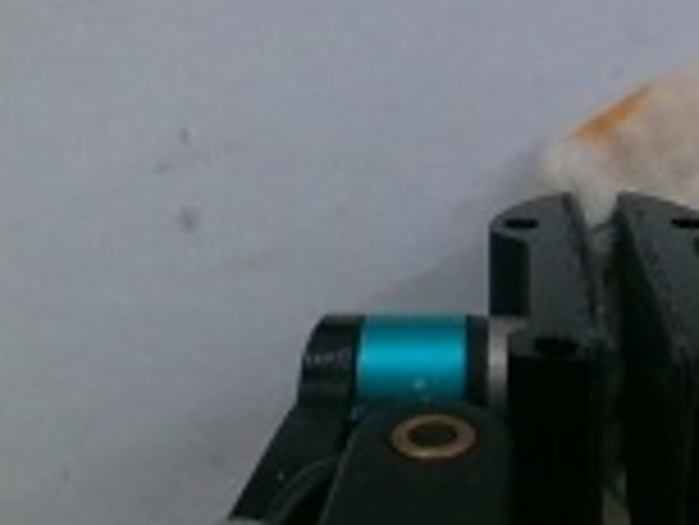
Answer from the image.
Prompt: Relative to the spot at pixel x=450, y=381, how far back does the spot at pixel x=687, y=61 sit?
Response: Approx. 0.052 m

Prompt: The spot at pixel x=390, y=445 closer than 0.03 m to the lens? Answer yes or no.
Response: No

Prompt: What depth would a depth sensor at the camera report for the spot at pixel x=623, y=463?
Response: Approx. 0.087 m

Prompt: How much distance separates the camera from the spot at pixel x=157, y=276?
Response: Approx. 0.121 m

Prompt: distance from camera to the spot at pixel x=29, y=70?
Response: Approx. 0.136 m

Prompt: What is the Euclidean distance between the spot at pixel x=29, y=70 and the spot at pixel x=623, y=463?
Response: Approx. 0.093 m

